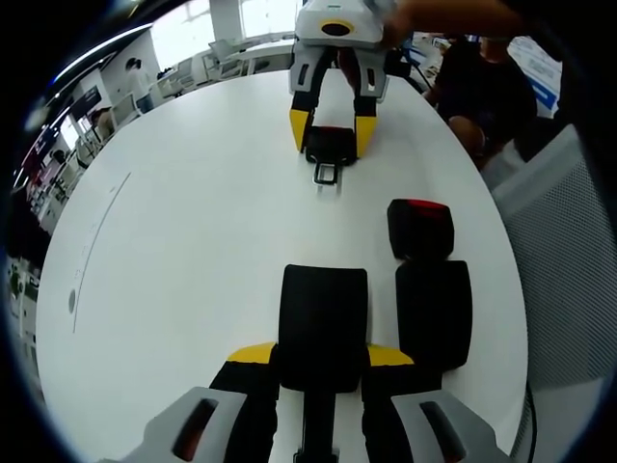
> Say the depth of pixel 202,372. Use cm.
About 12.0 cm.
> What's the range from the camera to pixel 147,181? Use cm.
It's roughly 21.6 cm from the lens.
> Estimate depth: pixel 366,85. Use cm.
15.7 cm or so.
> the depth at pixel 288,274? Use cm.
The camera is 11.7 cm from pixel 288,274.
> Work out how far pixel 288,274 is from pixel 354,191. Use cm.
Roughly 11.5 cm in a straight line.
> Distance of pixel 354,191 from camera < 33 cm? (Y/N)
Y
